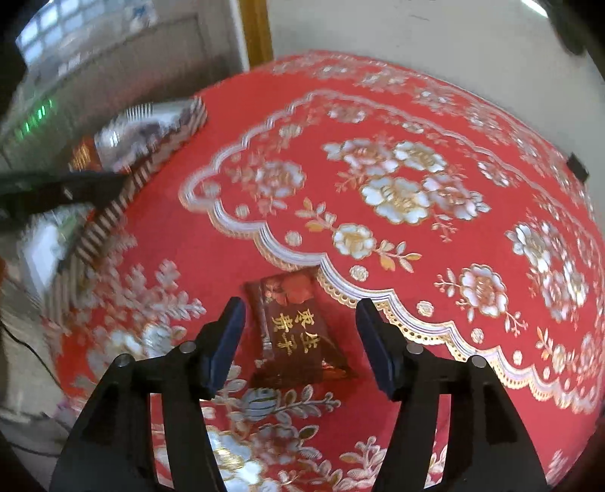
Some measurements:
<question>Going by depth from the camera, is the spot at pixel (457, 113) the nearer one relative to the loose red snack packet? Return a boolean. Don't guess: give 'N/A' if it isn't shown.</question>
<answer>false</answer>
